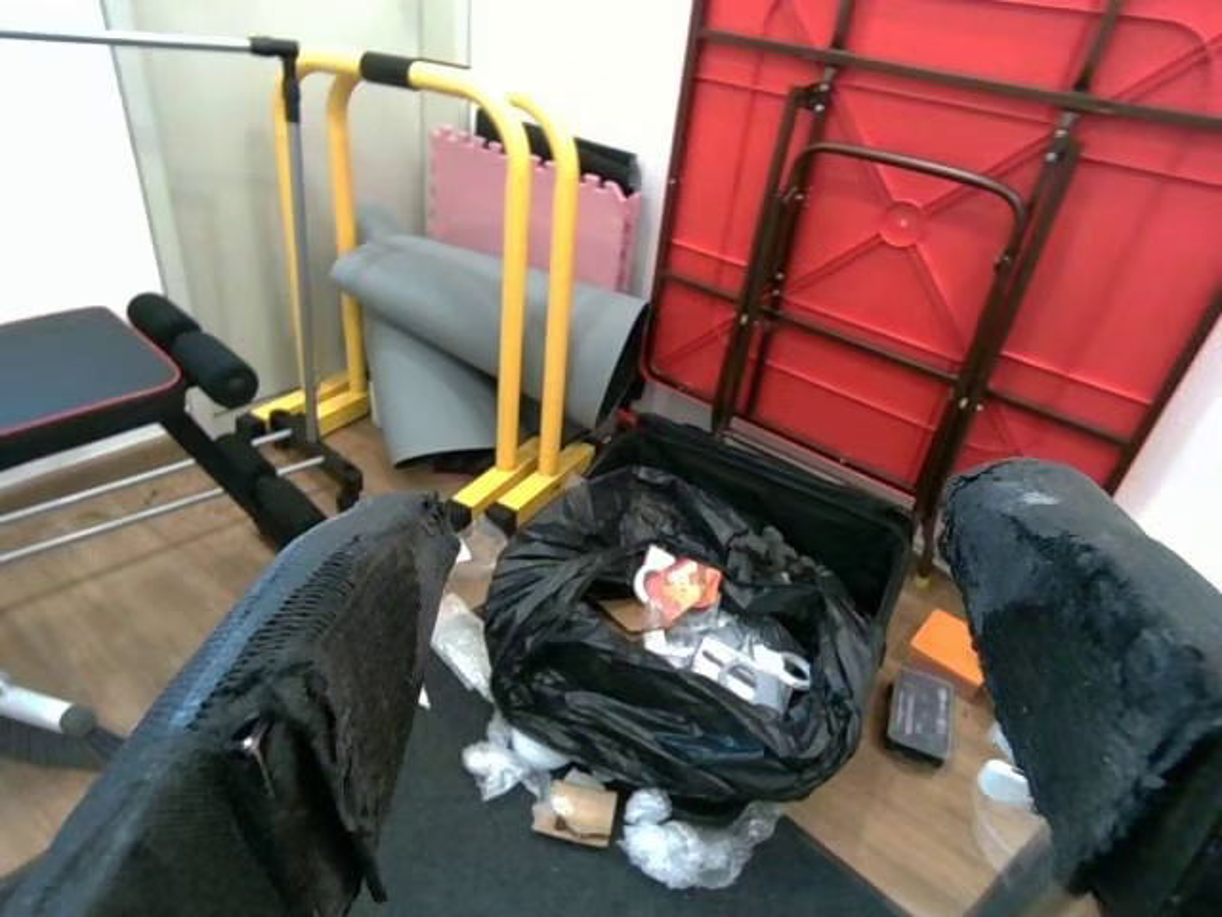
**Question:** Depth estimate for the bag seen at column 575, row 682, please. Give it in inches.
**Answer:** That's 41.0 in.

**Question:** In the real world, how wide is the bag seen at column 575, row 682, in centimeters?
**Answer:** Something like 50.4 cm.

